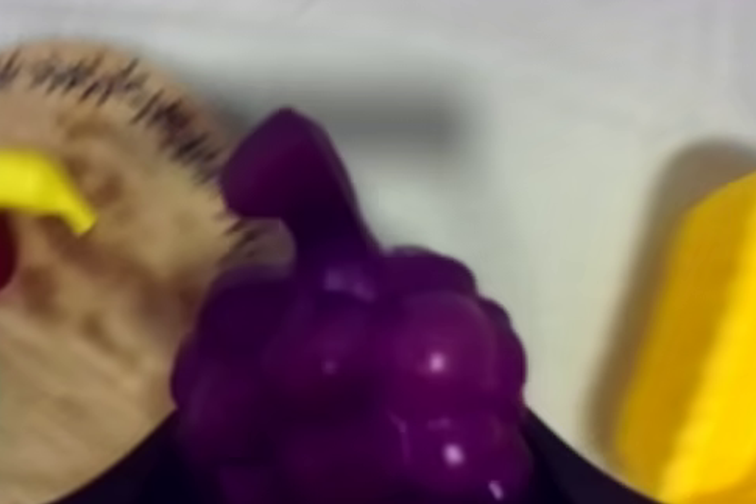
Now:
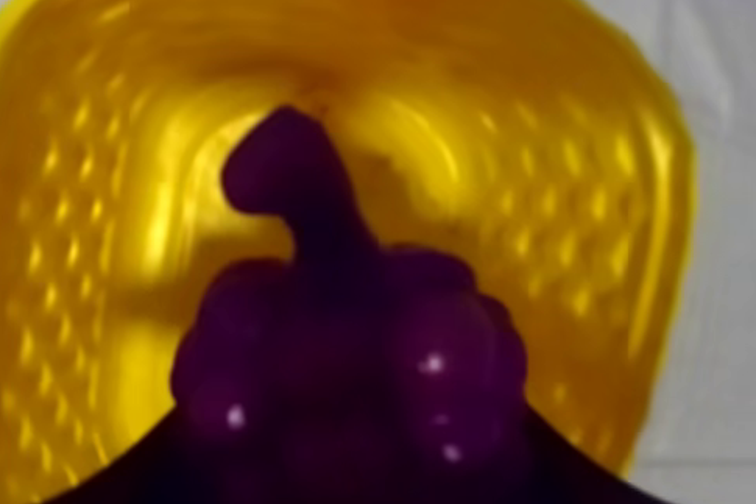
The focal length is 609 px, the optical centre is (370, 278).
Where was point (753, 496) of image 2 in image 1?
out of view
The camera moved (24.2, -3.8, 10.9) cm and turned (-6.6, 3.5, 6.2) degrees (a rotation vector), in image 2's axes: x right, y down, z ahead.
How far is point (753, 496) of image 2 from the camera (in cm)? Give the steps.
Same point in image 1: out of view, so can't triangulate
Depth ≈ 28.1 cm
